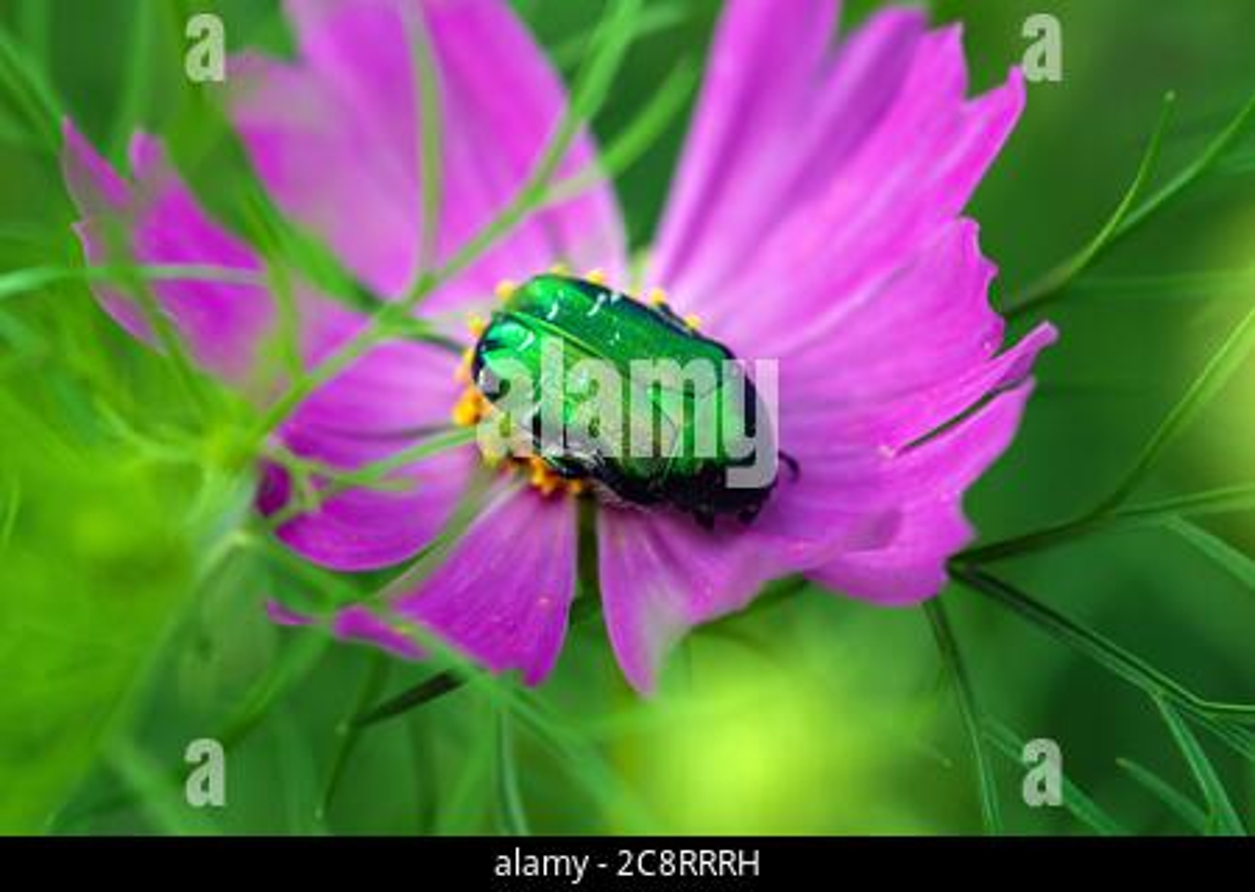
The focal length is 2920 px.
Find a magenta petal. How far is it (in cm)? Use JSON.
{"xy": [168, 241], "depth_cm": 15.7}
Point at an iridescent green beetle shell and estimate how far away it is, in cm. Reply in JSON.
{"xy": [640, 405], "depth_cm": 15.3}
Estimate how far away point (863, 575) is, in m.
0.143
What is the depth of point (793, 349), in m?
0.170
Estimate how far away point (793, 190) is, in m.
0.173
